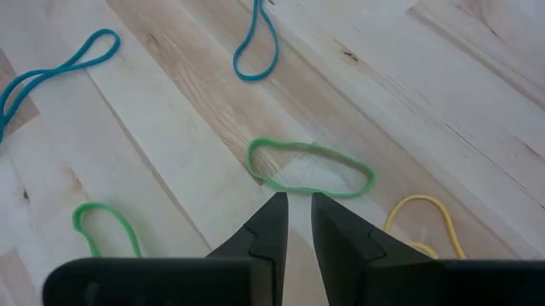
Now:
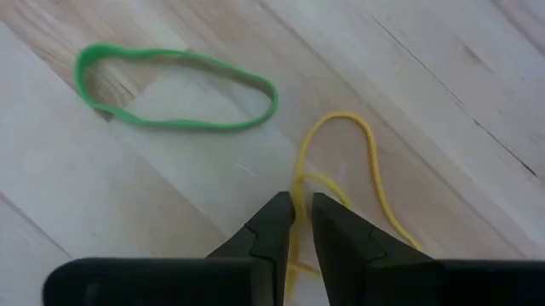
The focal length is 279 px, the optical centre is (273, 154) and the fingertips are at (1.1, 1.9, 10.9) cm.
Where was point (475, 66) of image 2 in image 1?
[535, 160]
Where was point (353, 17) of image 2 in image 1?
[428, 126]
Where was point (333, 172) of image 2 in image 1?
[415, 234]
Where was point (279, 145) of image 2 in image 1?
[374, 211]
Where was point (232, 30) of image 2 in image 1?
[342, 132]
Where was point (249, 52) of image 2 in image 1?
[353, 146]
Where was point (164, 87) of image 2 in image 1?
[297, 166]
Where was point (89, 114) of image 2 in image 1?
[250, 180]
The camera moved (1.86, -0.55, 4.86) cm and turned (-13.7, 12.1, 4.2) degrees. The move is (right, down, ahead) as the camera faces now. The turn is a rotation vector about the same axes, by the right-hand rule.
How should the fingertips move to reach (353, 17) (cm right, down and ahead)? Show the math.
Same point in image 1: (428, 126)
Lens distortion: small
With the camera's turn undone = (428, 126) rotated by (13.7, -12.1, -4.2) degrees = (359, 52)
Disparity in y = 52 - 17 = 35 px
Pixels from centre = 52 - 154 = -102 px
Depth = (focal length * move down - pixels from centre * move ahead) / disparity = (279 * (-0.55) - (-102) * 4.86) / 35 = (-153.45 - (-495.72)) / 35 = 342.27 / 35 = 9.8 cm
Right of the camera = (x - centre x) * depth / focal length = (353 - 273) * 9.8 / 279 = 2.8 cm
Down from the camera = (y - centre y) * depth / focal length = (17 - 154) * 9.8 / 279 = -4.8 cm
Offset = (right, down, depth) - fingertips = (2.8, -4.8, 9.8) - (1.1, 1.9, 10.9) = (1.7, -6.7, -1.1) cm
Would the fingertips close on that exact spot? no
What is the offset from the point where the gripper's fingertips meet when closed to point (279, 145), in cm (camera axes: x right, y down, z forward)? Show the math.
Same point in image 1: (374, 211)
Lens distortion: small
With the camera's turn undone = (374, 211) rotated by (13.7, -12.1, -4.2) degrees = (311, 137)
Disparity in x = 311 - 279 = 32 px
Pixels from centre = 311 - 273 = 38 px
Depth = (focal length * move right - pixels from centre * move ahead) / disparity = (279 * 1.86 - 38 * 4.86) / 32 = (518.94 - 184.68) / 32 = 334.26 / 32 = 10.4 cm
Right of the camera = (x - centre x) * depth / focal length = (279 - 273) * 10.4 / 279 = 0.2 cm
Down from the camera = (y - centre y) * depth / focal length = (145 - 154) * 10.4 / 279 = -0.3 cm
Offset = (right, down, depth) - fingertips = (0.2, -0.3, 10.4) - (1.1, 1.9, 10.9) = (-0.9, -2.2, -0.5) cm
Would the fingertips close on that exact spot? no
